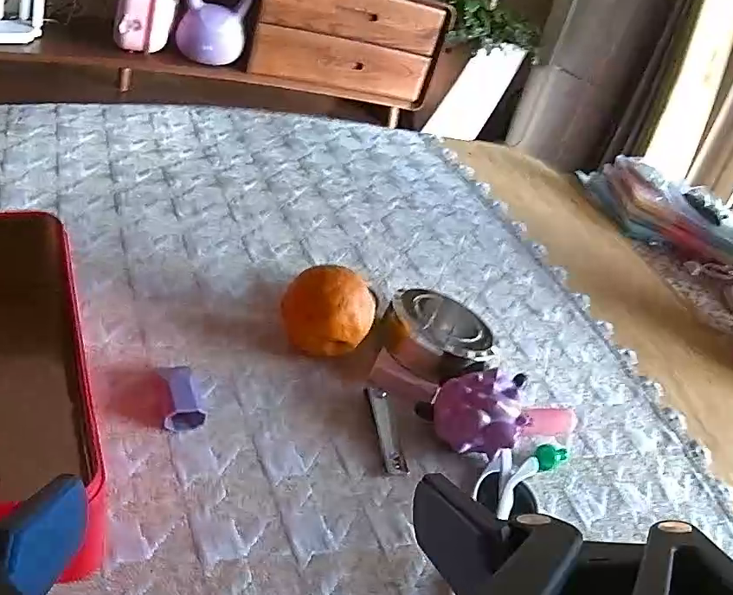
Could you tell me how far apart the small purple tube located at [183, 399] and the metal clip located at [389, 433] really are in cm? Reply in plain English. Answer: Straight line: 11.6 centimetres.
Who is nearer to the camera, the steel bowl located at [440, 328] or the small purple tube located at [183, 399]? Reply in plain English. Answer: The small purple tube is in front.
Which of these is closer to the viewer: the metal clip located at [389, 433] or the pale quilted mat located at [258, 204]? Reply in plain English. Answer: The metal clip is closer.
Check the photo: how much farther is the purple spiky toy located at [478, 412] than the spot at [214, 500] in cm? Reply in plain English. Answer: That's about 4.9 centimetres.
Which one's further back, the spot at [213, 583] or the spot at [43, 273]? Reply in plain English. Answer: My answer is the spot at [43, 273].
